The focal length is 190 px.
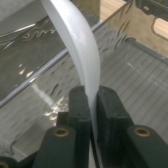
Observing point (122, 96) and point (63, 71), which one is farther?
point (122, 96)

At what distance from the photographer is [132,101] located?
26.2 cm

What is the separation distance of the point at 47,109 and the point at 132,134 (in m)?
0.199

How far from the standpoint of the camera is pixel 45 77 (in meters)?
0.210

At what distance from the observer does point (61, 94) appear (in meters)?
0.261

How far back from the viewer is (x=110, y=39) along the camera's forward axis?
0.929 feet

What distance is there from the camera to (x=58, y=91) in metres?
0.251

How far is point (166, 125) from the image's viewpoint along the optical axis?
0.792 ft

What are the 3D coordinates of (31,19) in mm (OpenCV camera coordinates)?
(-102, -123, 363)

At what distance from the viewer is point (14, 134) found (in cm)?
23.0

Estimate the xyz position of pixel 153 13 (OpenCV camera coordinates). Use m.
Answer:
(0.095, -0.097, 0.269)

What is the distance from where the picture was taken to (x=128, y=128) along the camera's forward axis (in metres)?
0.070

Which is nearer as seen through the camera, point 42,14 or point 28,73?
point 28,73

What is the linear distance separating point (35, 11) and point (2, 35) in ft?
0.275

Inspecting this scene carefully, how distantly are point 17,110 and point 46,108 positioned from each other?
0.177 ft

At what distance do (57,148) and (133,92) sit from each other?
22.5cm

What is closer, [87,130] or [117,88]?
[87,130]

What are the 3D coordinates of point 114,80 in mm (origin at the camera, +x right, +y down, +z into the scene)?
(43, -4, 280)

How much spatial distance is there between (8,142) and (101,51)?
0.582ft

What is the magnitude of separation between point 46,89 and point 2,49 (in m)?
0.071

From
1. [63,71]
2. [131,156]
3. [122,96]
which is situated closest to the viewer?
[131,156]

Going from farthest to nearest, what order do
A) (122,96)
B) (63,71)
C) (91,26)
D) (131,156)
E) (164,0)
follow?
(164,0), (91,26), (122,96), (63,71), (131,156)

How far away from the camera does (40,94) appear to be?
22.3 centimetres
